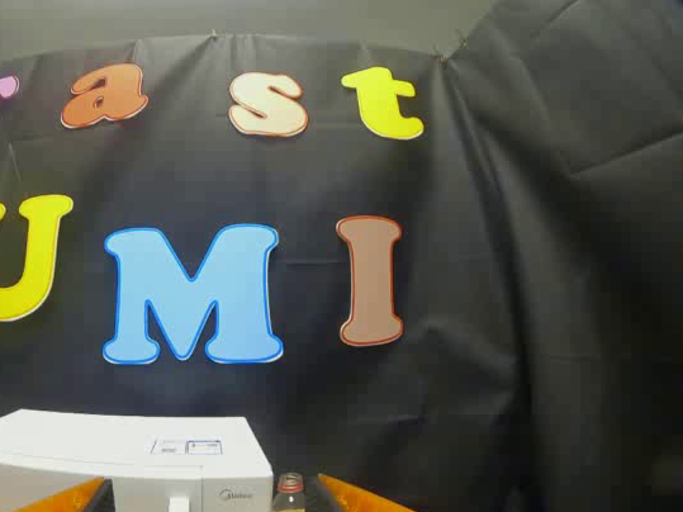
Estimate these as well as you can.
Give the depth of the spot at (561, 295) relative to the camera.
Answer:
30.3 in, roughly.
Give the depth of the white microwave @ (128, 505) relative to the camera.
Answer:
11.4 in, roughly.
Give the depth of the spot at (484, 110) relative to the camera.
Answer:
38.4 in, roughly.
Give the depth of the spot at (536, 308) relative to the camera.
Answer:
31.6 in, roughly.
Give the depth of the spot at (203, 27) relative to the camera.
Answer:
62.8 in, roughly.
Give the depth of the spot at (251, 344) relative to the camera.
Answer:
29.6 in, roughly.
